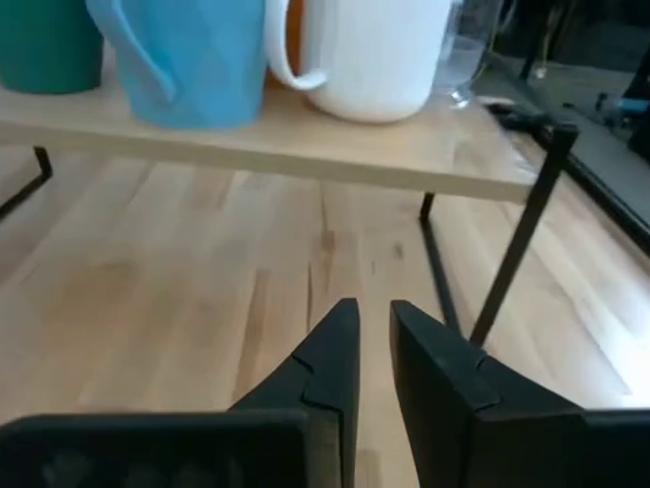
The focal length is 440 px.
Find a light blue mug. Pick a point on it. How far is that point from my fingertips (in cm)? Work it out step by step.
Where the fingertips would meet: pixel (386, 316), depth ≈ 10.9 cm
Light blue mug: pixel (187, 42), depth ≈ 19.8 cm
Forward = object depth - fingertip depth = 19.8 - 10.9 = 8.9 cm
Right of the fingertips ≈ -8.1 cm
Down from the fingertips ≈ -10.8 cm
Straight-line distance = √(forward² + right² + down²) = √(8.9² + (-8.1)² + (-10.8)²) = 16.2 cm
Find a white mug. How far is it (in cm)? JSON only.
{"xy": [370, 48], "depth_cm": 23.2}
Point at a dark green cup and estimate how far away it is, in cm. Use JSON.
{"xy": [37, 35], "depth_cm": 22.4}
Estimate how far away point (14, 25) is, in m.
0.218
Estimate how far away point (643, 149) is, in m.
3.278
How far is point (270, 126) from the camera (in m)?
0.244
